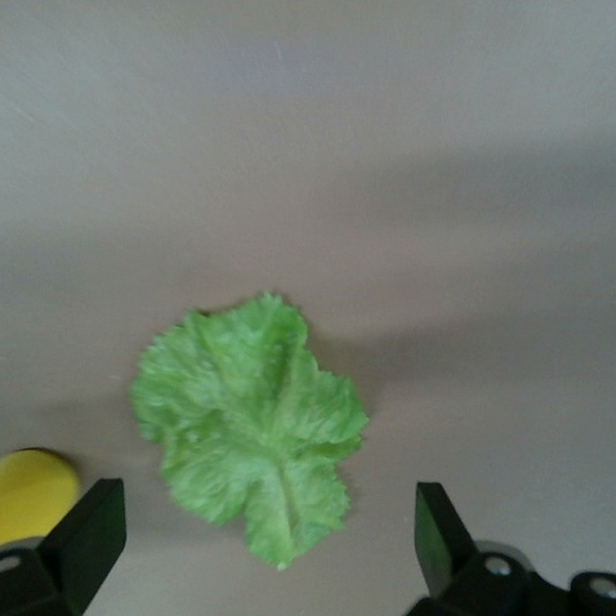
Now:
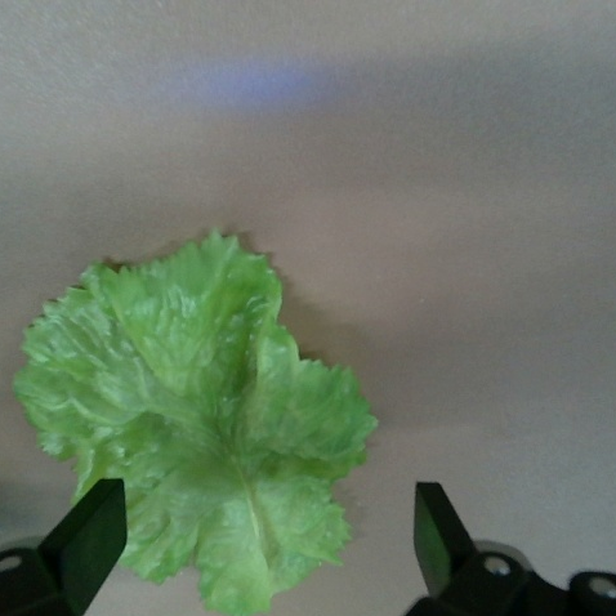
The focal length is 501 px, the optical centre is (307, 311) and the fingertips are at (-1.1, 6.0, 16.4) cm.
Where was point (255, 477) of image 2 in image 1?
[285, 458]
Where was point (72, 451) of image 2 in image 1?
[161, 437]
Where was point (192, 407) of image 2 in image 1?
[245, 406]
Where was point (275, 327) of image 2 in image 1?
[303, 351]
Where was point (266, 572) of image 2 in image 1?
[288, 536]
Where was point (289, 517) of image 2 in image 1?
[306, 491]
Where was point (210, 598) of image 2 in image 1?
[252, 545]
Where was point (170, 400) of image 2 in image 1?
[232, 400]
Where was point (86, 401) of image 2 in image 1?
[177, 400]
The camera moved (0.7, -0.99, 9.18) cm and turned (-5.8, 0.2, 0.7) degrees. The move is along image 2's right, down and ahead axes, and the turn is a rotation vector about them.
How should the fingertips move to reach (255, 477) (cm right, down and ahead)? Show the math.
In image 1: (285, 458)
Lens distortion: small
With the camera's turn undone = (285, 458) rotated by (5.8, -0.2, -0.7) degrees = (285, 405)
Shift in y = 405 - 477 = -72 px
Pixels from centre = 405 - 311 = 94 px
Depth = (focal length × move down - pixels from centre × move ahead) / shift = (501 × (-0.99) - 94 × 9.18) / (-72) = (-495.99 - 862.92) / (-72) = -1358.91 / (-72) = 18.9 cm
Right of the camera = (x - centre x) × depth / focal length = (255 - 307) × 18.9 / 501 = -2.0 cm
Down from the camera = (y - centre y) × depth / focal length = (477 - 311) × 18.9 / 501 = 6.3 cm
From the fingertips = (right, down, depth) - fingertips = (-2.0, 6.3, 18.9) - (-1.1, 6.0, 16.4) = (-0.9, 0.3, 2.5) cm
Between the fingers? no
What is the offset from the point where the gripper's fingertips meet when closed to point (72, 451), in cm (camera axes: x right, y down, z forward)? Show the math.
In image 1: (161, 437)
Lens distortion: small
With the camera's turn undone = (161, 437) rotated by (5.8, -0.2, -0.7) degrees = (163, 386)
Shift in x = 163 - 72 = 91 px
Pixels from centre = 163 - 307 = -144 px
Depth = (focal length × move right - pixels from centre × move ahead) / shift = (501 × 0.7 - (-144) × 9.18) / 91 = (350.7 - (-1321.92)) / 91 = 1672.62 / 91 = 18.4 cm
Right of the camera = (x - centre x) × depth / focal length = (72 - 307) × 18.4 / 501 = -8.6 cm
Down from the camera = (y - centre y) × depth / focal length = (451 - 311) × 18.4 / 501 = 5.1 cm
From the fingertips = (right, down, depth) - fingertips = (-8.6, 5.1, 18.4) - (-1.1, 6.0, 16.4) = (-7.5, -0.9, 2.0) cm
Between the fingers? no
